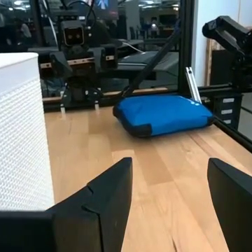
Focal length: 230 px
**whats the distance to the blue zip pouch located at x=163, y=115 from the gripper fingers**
About 42.8 centimeters

